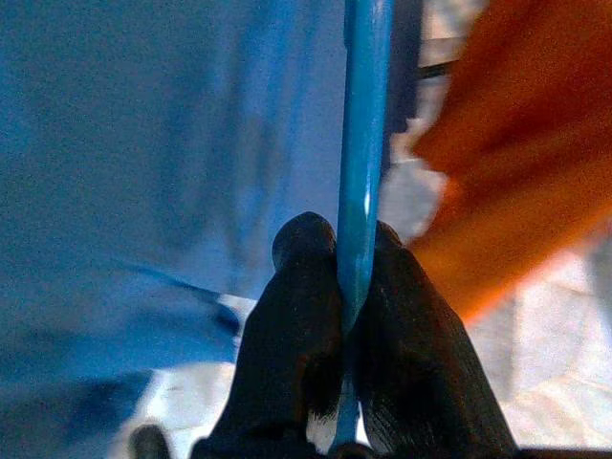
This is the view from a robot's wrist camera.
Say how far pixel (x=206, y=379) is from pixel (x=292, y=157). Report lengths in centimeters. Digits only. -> 64.3
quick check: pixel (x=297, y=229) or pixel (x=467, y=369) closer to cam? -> pixel (x=467, y=369)
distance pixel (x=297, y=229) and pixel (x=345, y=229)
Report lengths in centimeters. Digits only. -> 2.5
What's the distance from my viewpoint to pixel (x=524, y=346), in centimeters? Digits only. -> 75.6
